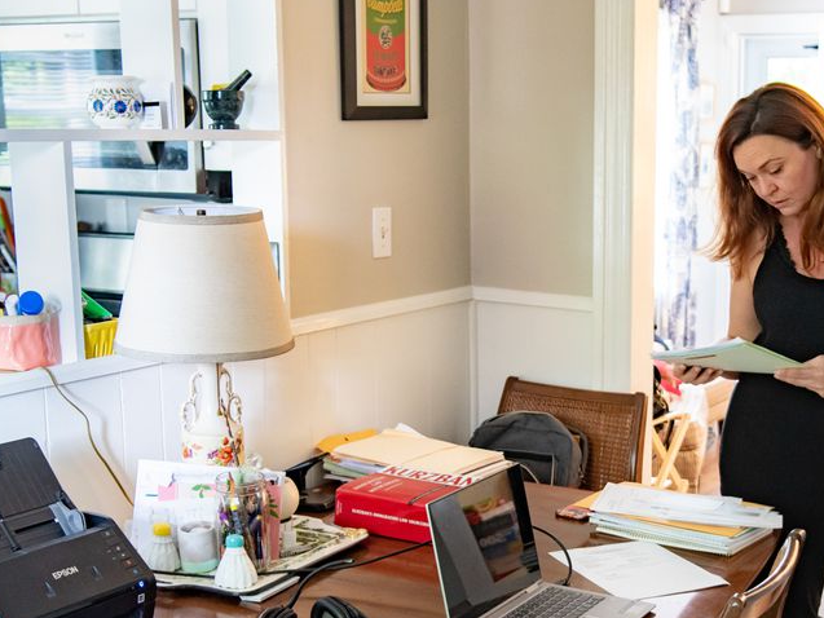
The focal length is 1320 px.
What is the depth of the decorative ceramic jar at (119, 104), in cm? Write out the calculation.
Opposite edges: (86, 100), (144, 100)
Real size ≈ 10.6 cm
Apparent size = 144 - 86 = 58 px
Distance = focal length * real size / apparent size = 1320 * 10.6 / 58 = 241.2 cm
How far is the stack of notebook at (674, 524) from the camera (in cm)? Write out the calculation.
Opposite edges: (589, 503), (778, 530)
Real size ≈ 35.0 cm
Apparent size = sqrt((778 - 589)^2 + (530 - 503)^2) = 191 px
Distance = focal length * real size / apparent size = 1320 * 35.0 / 191 = 241.9 cm
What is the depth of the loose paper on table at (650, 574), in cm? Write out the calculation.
Opposite edges: (551, 552), (727, 584)
Real size ≈ 30.2 cm
Apparent size = sqrt((727 - 551)^2 + (584 - 552)^2) = 179 px
Distance = focal length * real size / apparent size = 1320 * 30.2 / 179 = 222.7 cm
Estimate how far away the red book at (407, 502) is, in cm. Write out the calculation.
Opposite edges: (334, 521), (465, 481)
Real size ≈ 25.1 cm
Apparent size = sqrt((465 - 334)^2 + (521 - 481)^2) = 137 px
Distance = focal length * real size / apparent size = 1320 * 25.1 / 137 = 241.8 cm
